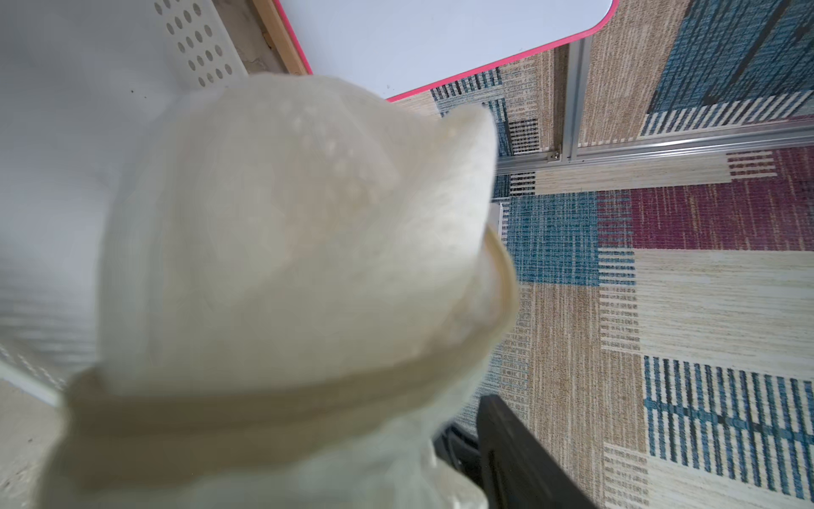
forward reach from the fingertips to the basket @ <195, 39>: 8.8 inches.
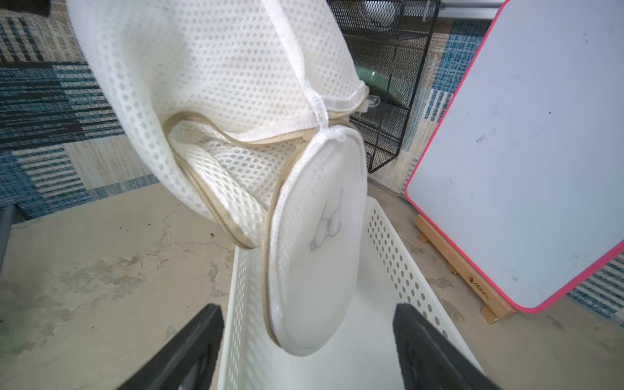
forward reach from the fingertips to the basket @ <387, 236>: 9.6 inches.
